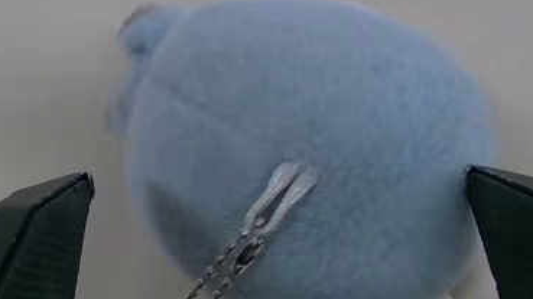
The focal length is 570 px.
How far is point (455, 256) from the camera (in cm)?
10.2
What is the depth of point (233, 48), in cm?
10.7
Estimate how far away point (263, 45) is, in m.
0.105
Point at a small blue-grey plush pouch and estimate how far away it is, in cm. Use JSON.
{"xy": [304, 156], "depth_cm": 9.7}
